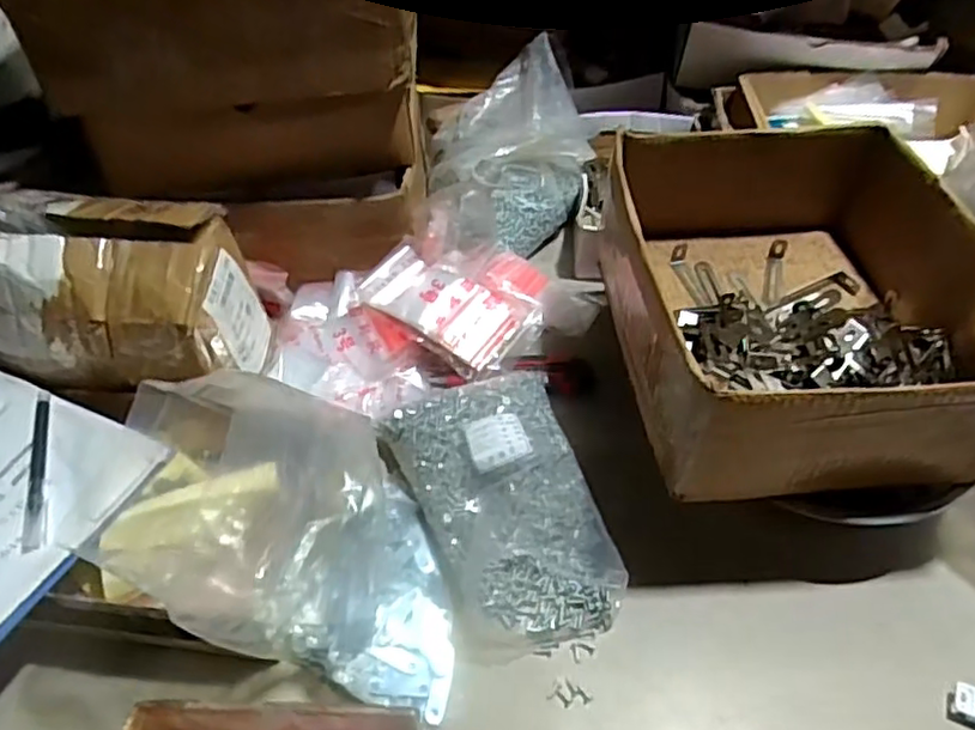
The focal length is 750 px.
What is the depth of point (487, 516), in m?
0.547
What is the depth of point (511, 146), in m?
0.775
